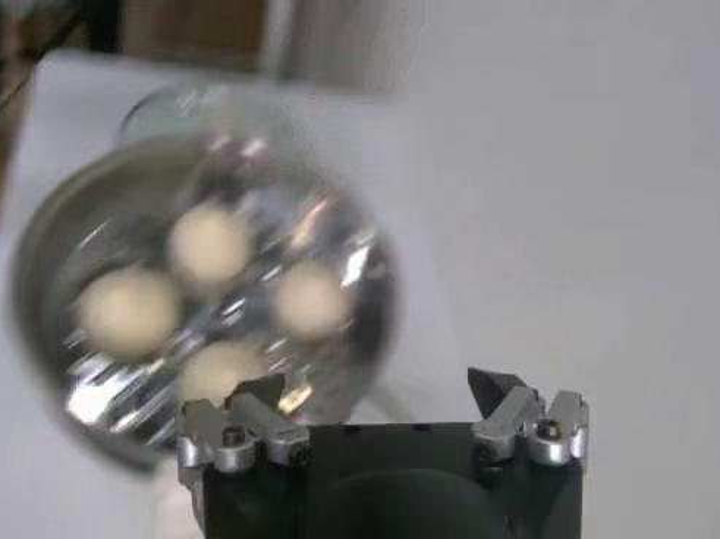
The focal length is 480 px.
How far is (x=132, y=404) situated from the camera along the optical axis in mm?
385

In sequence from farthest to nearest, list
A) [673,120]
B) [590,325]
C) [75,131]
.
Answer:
1. [75,131]
2. [590,325]
3. [673,120]

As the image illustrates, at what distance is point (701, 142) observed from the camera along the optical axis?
0.429 m

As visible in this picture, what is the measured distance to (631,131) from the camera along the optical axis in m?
0.476

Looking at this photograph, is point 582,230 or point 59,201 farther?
point 582,230

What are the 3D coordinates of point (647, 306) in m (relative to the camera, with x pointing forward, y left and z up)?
(0.454, -0.274, -0.036)

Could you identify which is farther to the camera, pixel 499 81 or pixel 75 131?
pixel 75 131

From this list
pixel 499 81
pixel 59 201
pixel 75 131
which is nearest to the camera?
pixel 59 201

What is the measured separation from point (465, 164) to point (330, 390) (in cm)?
42.9

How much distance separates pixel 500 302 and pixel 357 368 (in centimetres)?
28.9

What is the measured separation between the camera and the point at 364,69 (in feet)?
3.504

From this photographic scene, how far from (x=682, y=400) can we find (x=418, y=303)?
1.191ft

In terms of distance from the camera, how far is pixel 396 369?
0.641m

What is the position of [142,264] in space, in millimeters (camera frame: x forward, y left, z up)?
(455, 204, 5)

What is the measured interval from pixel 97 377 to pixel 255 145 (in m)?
0.249

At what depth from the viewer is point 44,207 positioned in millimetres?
382

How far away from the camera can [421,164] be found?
0.851 m

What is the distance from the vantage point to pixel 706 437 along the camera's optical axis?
0.395 m

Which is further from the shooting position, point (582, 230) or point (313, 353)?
point (582, 230)

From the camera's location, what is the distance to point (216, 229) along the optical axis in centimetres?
44.2

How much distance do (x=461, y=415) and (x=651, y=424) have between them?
244 mm

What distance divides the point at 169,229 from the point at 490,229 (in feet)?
1.327

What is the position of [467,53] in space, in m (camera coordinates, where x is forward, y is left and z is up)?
(0.715, -0.159, 0.319)
